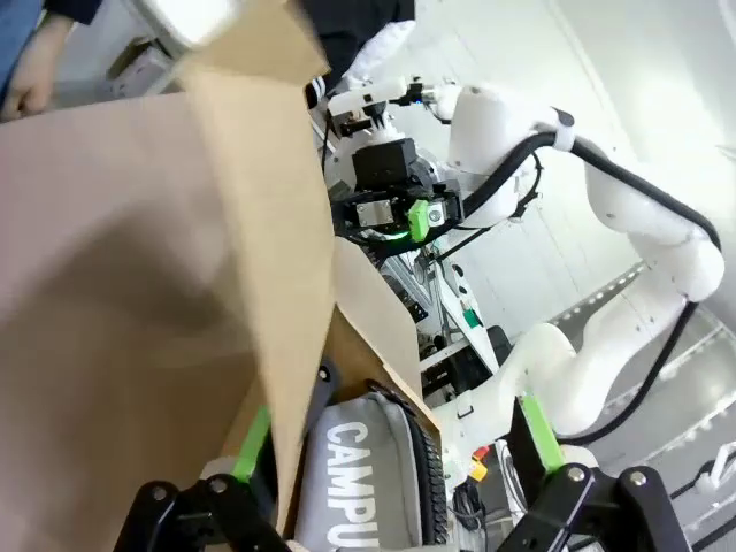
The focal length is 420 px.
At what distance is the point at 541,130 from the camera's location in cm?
40.1

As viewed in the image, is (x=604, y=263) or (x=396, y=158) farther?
(x=604, y=263)

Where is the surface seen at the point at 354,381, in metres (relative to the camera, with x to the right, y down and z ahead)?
(-0.012, 0.092, 0.383)

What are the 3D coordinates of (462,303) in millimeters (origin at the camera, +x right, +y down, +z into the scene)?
(510, 111, 2209)

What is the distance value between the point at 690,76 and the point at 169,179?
3341mm

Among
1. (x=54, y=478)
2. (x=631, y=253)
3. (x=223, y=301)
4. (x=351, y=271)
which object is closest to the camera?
(x=54, y=478)

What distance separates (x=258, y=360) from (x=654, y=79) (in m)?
3.412

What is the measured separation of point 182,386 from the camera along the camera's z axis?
0.268 m

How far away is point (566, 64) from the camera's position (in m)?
2.660

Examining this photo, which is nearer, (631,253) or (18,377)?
(18,377)

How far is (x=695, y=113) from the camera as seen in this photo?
2.226 m

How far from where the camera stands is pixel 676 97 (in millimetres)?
2285

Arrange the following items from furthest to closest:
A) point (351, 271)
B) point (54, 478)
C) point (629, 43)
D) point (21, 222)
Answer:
point (629, 43), point (351, 271), point (21, 222), point (54, 478)

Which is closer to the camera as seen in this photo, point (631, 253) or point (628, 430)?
point (628, 430)

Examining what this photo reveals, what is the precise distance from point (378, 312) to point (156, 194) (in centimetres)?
44.3

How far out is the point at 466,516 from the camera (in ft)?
2.744

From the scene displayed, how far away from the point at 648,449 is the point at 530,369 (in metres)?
2.564

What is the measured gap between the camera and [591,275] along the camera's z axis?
3506 millimetres

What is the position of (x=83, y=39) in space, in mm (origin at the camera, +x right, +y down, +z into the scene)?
(-1184, -1009, 1232)

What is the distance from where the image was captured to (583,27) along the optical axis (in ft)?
8.204

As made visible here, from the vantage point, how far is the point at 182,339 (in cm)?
29.2

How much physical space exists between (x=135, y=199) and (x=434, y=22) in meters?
2.973

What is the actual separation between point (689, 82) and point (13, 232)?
3.499m
